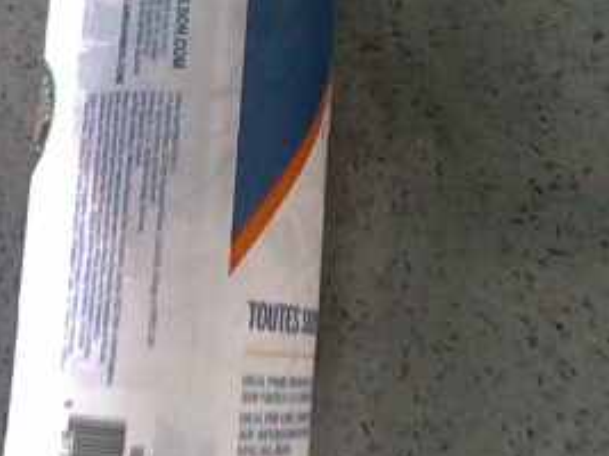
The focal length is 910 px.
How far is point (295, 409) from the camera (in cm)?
20.7
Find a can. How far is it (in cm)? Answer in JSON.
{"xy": [190, 158], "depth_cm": 19.8}
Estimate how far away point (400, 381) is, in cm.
24.3
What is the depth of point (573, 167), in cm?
23.2
